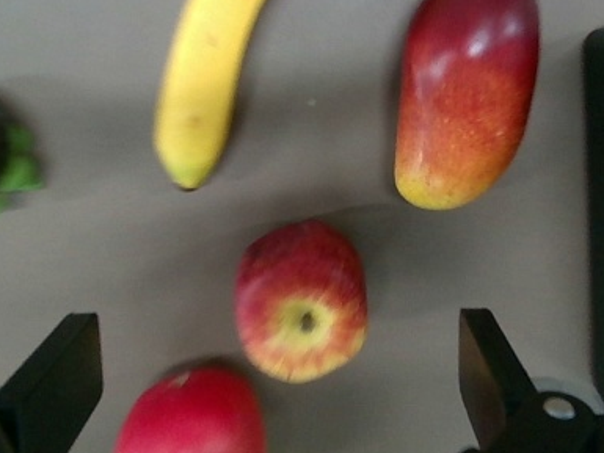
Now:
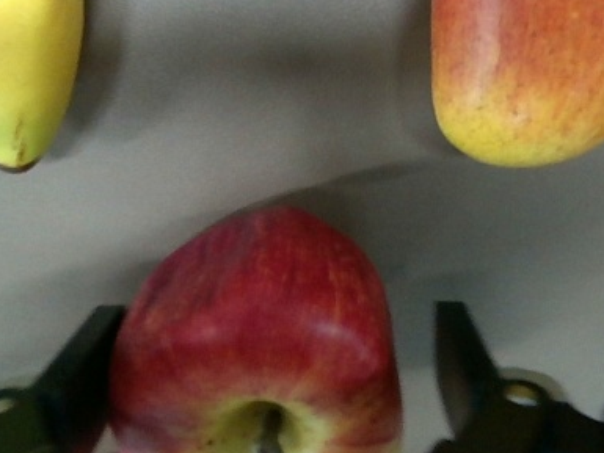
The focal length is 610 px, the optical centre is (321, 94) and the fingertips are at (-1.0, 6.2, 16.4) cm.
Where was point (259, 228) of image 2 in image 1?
[306, 229]
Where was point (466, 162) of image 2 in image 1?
[408, 205]
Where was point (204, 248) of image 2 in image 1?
[278, 237]
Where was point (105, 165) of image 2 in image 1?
[225, 192]
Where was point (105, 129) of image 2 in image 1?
[229, 173]
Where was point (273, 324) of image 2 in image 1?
[313, 268]
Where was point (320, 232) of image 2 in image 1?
[334, 234]
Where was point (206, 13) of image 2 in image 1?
[286, 120]
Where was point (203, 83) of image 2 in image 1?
[280, 156]
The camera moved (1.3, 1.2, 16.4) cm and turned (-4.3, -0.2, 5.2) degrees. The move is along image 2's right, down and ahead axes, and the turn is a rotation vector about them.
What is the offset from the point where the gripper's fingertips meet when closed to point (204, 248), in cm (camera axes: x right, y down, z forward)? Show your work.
Match in image 1: (278, 237)
Lens distortion: small
Corrected for the turn = (278, 237) rotated by (4.3, 0.2, -5.2) degrees = (292, 193)
Shift in x = 292 - 204 = 88 px
Pixels from centre = 292 - 321 = -29 px
Depth = (focal length * move right - pixels from centre * move ahead) / shift = (610 * 1.3 - (-29) * 16.4) / 88 = (793 - (-475.6)) / 88 = 1268.6 / 88 = 14.4 cm
Right of the camera = (x - centre x) * depth / focal length = (204 - 321) * 14.4 / 610 = -2.8 cm
Down from the camera = (y - centre y) * depth / focal length = (248 - 94) * 14.4 / 610 = 3.6 cm
From the fingertips = (right, down, depth) - fingertips = (-2.8, 3.6, 14.4) - (-1.0, 6.2, 16.4) = (-1.8, -2.6, -2.0) cm
If I closed now, would that point be between the fingertips? no
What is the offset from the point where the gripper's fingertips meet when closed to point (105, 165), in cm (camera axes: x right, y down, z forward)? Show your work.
Match in image 1: (225, 192)
Lens distortion: small
Corrected for the turn = (225, 192) rotated by (4.3, 0.2, -5.2) degrees = (235, 154)
Shift in x = 235 - 105 = 130 px
Pixels from centre = 235 - 321 = -86 px
Depth = (focal length * move right - pixels from centre * move ahead) / shift = (610 * 1.3 - (-86) * 16.4) / 130 = (793 - (-1410.4)) / 130 = 2203.4 / 130 = 16.9 cm
Right of the camera = (x - centre x) * depth / focal length = (105 - 321) * 16.9 / 610 = -6.0 cm
Down from the camera = (y - centre y) * depth / focal length = (165 - 94) * 16.9 / 610 = 2.0 cm
From the fingertips = (right, down, depth) - fingertips = (-6.0, 2.0, 16.9) - (-1.0, 6.2, 16.4) = (-5.0, -4.2, 0.5) cm
If I closed now, would that point be between the fingertips? no
